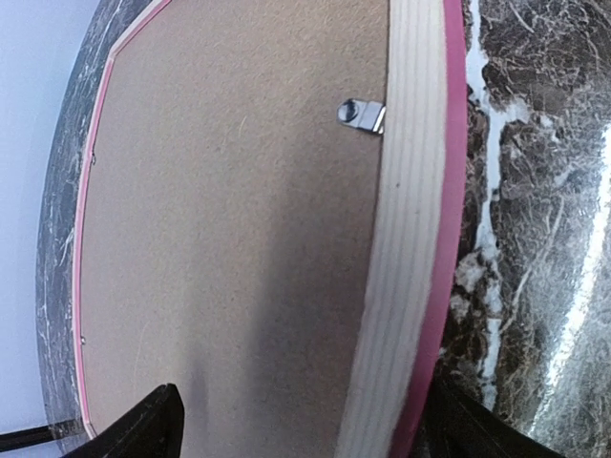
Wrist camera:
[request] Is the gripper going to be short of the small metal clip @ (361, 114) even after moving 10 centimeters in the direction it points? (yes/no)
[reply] No
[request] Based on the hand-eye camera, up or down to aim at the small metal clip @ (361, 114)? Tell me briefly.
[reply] Go up.
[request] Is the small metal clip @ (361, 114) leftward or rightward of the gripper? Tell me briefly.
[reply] Right for the small metal clip @ (361, 114).
